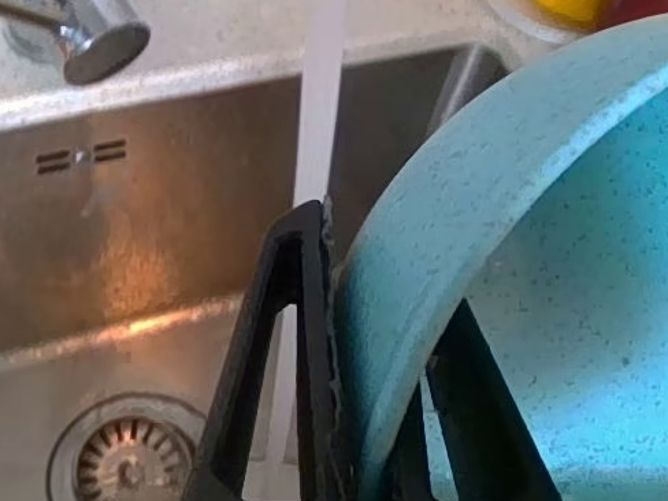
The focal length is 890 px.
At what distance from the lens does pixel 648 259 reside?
0.599 ft

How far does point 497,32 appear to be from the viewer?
543 mm

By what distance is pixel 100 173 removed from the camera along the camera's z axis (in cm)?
48.4

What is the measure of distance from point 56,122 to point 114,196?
67mm

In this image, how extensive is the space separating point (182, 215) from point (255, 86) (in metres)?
0.098

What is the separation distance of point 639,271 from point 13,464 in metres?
0.453

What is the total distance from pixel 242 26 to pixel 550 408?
35.9 centimetres

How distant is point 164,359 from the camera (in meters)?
0.591

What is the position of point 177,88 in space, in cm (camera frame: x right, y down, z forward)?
(-8.4, -8.6, 46.6)

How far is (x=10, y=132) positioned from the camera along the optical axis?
0.436 metres

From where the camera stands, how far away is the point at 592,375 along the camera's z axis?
192mm

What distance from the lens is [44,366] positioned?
57.1 centimetres

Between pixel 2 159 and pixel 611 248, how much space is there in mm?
352

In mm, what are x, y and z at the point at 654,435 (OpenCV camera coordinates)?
(69, 40, 197)

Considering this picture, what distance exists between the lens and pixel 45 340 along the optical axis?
1.872ft

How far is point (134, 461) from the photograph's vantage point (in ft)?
1.794

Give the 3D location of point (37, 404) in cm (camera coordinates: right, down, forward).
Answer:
(-19.3, 10.0, 55.7)

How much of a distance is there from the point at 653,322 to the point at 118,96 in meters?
0.332
